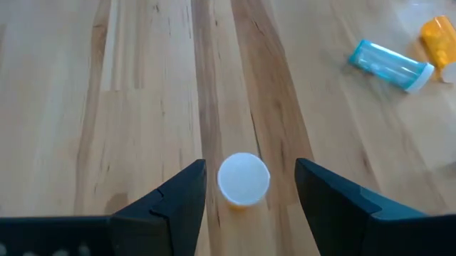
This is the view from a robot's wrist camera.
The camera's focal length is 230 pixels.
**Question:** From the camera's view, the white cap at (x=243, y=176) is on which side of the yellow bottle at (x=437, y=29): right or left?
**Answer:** left

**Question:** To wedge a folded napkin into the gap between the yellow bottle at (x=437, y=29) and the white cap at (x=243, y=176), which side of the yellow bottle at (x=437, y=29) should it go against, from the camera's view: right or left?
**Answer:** left

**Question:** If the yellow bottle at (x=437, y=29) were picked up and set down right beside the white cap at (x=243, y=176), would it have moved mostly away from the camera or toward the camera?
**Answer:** toward the camera

